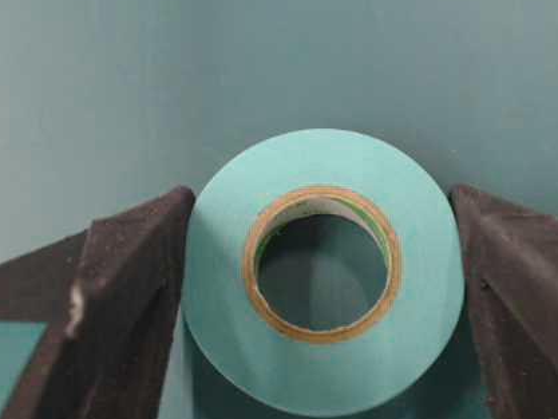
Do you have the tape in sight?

yes

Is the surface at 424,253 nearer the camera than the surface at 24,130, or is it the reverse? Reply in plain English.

The surface at 424,253, it seems.

